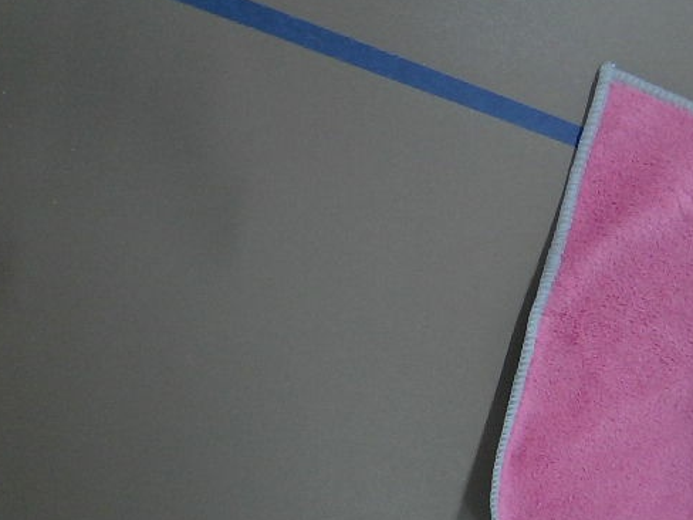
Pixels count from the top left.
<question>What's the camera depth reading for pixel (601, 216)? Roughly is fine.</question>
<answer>From the viewpoint of this photo, pixel (601, 216) is 31 cm away.</answer>
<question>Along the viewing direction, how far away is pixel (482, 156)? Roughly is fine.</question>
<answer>Pixel (482, 156) appears at a camera distance of 29 cm.</answer>
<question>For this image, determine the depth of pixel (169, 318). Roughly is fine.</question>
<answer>From the viewpoint of this photo, pixel (169, 318) is 26 cm away.</answer>
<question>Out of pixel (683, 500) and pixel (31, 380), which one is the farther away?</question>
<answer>Ranking pixel (683, 500) and pixel (31, 380) by depth, the farther comes out as pixel (683, 500).</answer>
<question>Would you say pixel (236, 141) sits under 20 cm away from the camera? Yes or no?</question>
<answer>No</answer>
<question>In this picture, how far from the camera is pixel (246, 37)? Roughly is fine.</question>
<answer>Relative to the camera, pixel (246, 37) sits at a depth of 26 cm.</answer>
